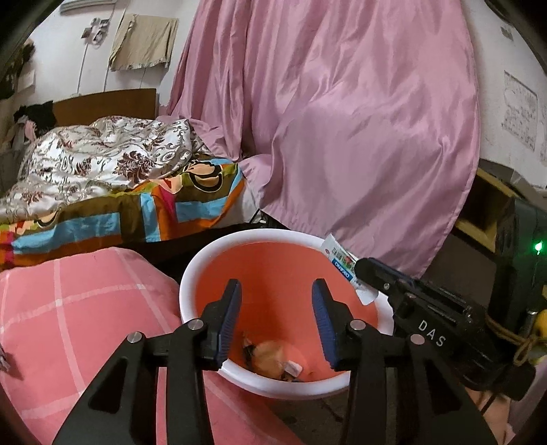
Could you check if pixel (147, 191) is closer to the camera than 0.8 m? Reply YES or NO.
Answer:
YES
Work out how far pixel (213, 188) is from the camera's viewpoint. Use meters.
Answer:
Around 0.670 m.
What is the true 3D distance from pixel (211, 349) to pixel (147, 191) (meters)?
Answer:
About 0.613 m apart.
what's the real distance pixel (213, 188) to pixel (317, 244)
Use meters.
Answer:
0.441 m
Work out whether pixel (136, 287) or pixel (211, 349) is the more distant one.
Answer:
Pixel (136, 287) is more distant.
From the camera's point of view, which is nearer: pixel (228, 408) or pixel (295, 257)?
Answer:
Pixel (228, 408) is the nearer one.
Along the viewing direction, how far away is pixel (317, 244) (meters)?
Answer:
It's 0.371 m away.
